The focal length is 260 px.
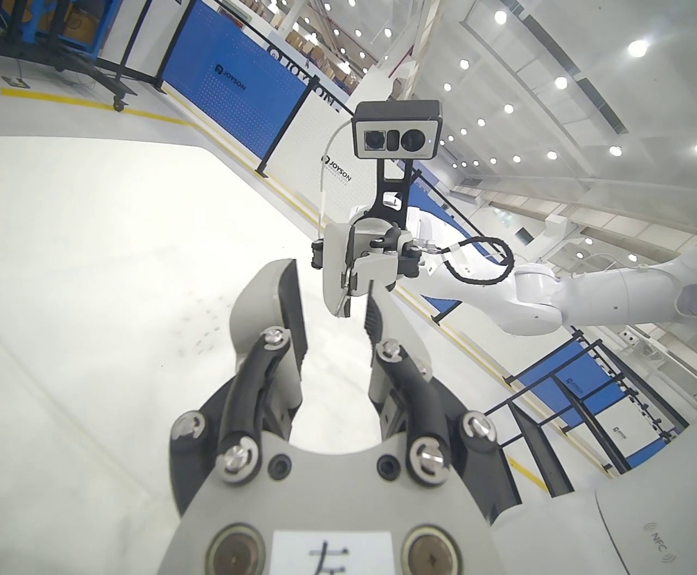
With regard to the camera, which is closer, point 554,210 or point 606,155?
point 606,155

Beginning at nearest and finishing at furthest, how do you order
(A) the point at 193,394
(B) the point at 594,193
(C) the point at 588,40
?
(A) the point at 193,394 → (C) the point at 588,40 → (B) the point at 594,193

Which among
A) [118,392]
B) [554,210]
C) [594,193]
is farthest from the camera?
[554,210]

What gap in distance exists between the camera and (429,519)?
5.2 cm

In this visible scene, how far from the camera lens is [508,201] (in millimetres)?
5823

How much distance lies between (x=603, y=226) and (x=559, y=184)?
1.335m

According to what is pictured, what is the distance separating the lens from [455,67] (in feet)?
15.207

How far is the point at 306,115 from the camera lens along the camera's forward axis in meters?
2.758

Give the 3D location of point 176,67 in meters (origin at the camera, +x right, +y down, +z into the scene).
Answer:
(-1.782, -2.414, 2.644)

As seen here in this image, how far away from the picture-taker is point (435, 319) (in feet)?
12.124

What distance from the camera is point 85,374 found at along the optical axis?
0.596 ft

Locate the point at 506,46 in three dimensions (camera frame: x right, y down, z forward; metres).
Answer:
(2.513, -3.633, 3.569)

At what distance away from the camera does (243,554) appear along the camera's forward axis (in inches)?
1.86

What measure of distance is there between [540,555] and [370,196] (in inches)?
123.60

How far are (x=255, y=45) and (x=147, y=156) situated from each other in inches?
122.99

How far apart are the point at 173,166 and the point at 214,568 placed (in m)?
0.582

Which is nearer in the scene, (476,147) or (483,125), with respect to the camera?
(483,125)

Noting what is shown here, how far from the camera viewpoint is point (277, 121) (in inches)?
110.67

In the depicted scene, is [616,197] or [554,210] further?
[554,210]

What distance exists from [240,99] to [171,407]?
3459mm

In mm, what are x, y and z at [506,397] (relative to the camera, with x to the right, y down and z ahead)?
(2301, 1506, 3489)

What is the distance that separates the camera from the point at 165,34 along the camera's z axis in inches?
94.36

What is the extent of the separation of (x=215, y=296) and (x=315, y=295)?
220 millimetres
